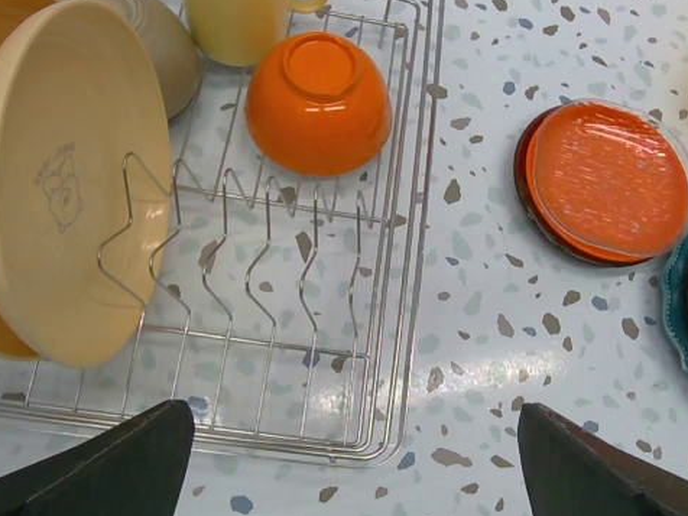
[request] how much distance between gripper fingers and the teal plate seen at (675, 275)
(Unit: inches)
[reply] About 16.1 inches from the teal plate seen at (675, 275).
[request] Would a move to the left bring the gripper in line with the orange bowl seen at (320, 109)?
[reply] yes
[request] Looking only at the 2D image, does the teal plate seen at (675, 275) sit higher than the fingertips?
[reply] Yes.
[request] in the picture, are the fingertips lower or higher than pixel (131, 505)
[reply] In the picture, the fingertips appear higher than pixel (131, 505).
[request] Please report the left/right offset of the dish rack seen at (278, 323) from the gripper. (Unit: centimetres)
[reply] 7.1 centimetres to the left to line up with the dish rack seen at (278, 323).
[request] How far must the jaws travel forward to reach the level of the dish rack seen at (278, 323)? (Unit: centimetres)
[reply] 20.3 centimetres ahead.
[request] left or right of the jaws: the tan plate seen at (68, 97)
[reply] Left, judging by the image.
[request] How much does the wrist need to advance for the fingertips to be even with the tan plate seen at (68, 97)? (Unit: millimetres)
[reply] 212 millimetres ahead.
